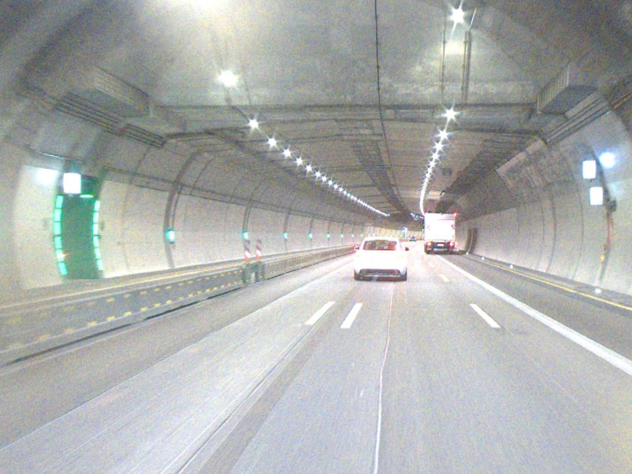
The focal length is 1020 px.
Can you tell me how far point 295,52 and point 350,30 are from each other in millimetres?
1852

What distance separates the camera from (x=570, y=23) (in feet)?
78.8

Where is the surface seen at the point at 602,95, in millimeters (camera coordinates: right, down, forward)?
(7153, -3387, 25056)

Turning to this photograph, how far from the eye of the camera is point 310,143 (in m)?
42.5

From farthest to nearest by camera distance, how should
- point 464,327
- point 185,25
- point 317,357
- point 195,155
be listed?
point 195,155 > point 185,25 > point 464,327 > point 317,357

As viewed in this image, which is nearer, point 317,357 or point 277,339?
point 317,357

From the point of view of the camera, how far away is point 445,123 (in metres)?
35.0

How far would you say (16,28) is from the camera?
2194 centimetres

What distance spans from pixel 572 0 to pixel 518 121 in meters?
12.8

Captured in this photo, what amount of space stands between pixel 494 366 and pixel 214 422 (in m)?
4.66

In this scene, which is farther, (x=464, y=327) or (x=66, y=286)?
(x=66, y=286)

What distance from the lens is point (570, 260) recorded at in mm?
36546

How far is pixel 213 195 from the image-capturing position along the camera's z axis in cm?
5051

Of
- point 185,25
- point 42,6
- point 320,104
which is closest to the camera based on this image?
point 42,6

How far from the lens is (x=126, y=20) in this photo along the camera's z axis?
25430 millimetres

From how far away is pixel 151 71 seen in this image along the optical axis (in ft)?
96.6

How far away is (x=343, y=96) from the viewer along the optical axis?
30838 mm

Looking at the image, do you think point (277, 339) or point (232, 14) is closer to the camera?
point (277, 339)

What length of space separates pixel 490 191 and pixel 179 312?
4602 centimetres

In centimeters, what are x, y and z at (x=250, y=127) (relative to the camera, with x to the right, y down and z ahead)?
(-221, -359, 3563)

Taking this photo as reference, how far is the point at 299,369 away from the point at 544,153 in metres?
27.8

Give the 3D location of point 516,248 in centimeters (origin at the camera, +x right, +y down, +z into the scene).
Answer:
(1076, 56, 5427)

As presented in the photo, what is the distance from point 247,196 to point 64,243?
93.9 feet
